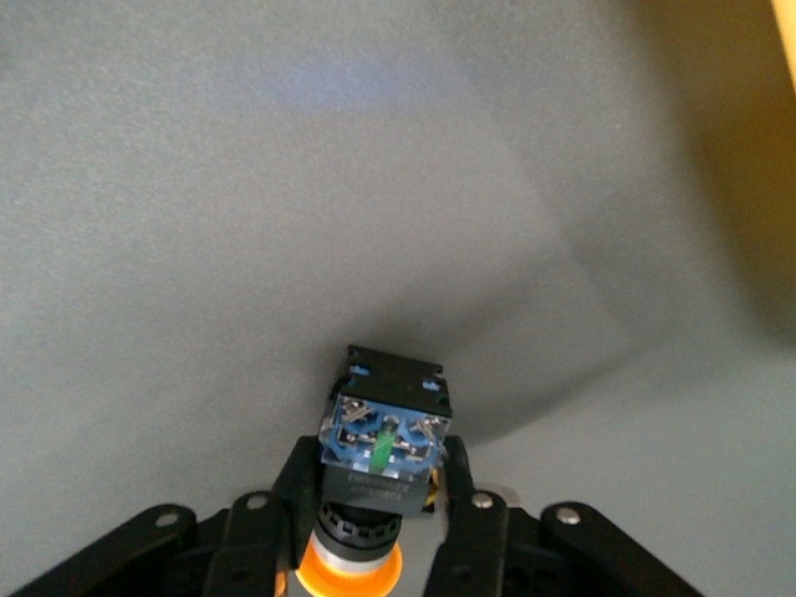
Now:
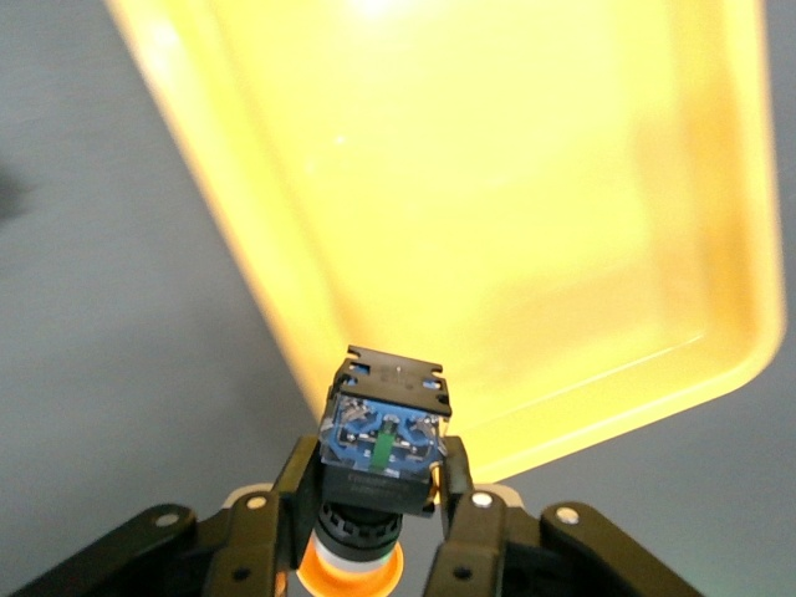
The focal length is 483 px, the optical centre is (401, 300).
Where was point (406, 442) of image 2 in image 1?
moved
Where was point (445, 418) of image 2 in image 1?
moved
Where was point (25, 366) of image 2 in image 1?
[147, 235]
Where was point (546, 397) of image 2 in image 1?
out of view
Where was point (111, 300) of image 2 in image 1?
[280, 41]
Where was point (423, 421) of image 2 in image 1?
moved
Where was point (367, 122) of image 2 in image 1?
out of view
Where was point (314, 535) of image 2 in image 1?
moved
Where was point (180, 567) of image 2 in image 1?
on the gripper
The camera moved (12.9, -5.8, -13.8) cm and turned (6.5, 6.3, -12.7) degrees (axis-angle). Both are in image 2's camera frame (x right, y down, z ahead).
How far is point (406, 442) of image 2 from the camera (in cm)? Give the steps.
Match in image 1: it moved, so can't triangulate
Depth ≈ 13.4 cm
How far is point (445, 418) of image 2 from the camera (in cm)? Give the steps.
Match in image 1: it moved, so can't triangulate
Depth ≈ 13.5 cm
